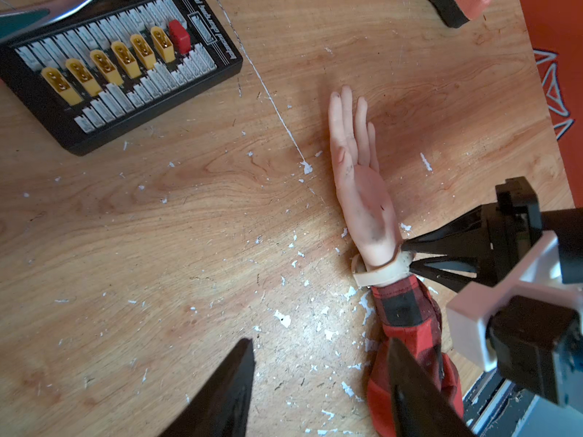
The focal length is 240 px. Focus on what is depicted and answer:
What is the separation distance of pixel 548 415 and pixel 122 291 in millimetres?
651

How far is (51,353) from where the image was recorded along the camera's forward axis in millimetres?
185

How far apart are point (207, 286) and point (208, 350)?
0.049 m

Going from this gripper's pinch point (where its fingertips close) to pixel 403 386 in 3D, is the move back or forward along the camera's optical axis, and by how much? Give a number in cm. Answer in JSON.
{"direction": "back", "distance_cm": 2.4}

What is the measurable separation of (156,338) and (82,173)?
0.126 meters

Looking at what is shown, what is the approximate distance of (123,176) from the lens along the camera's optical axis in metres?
0.201

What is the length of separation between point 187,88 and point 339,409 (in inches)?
12.34

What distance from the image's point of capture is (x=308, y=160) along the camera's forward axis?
252 millimetres

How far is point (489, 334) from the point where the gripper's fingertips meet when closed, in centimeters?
11.0

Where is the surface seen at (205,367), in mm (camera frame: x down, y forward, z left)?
(115, 214, 69)

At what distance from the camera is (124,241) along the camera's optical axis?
200 millimetres

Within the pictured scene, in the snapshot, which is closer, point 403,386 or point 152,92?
point 403,386

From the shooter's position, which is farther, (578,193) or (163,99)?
(578,193)

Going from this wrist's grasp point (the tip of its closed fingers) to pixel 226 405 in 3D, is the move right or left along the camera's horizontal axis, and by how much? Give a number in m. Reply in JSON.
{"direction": "left", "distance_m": 0.030}

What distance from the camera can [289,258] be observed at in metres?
0.241

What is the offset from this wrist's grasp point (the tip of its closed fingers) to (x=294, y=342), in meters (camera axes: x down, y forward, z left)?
(0.063, 0.144, 0.007)

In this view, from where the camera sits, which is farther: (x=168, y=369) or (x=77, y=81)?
(x=168, y=369)

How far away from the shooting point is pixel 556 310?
0.114m

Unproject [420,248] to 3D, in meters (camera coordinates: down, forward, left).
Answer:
(0.028, 0.233, -0.130)

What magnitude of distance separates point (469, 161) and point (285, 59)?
29.7 centimetres

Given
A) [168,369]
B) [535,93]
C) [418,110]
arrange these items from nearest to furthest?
[168,369] → [418,110] → [535,93]

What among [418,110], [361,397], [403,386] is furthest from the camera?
[418,110]

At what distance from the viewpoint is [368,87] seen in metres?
0.281

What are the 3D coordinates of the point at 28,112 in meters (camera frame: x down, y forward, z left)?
(-0.067, 0.185, 0.175)

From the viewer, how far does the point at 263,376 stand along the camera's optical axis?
229 mm

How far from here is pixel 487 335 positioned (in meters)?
0.131

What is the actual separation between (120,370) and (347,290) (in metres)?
0.197
